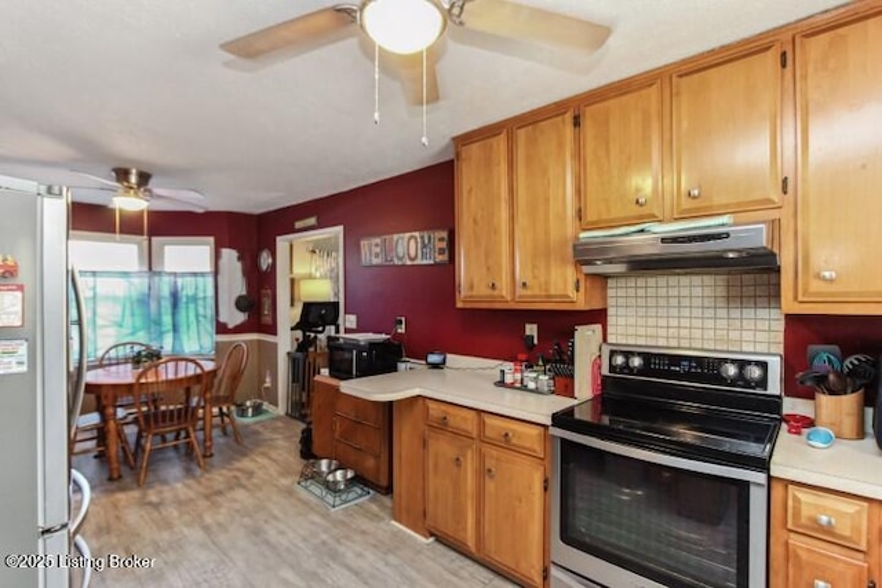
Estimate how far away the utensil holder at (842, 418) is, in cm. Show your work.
Endpoints: (814, 415), (864, 415)
True size ≈ 18.0 cm
Size in the image = 864 - 814 = 50 px
Focal length ≈ 450 px
Depth = focal length · true size / size in the image = 450 · 18.0 / 50 = 162.0 cm
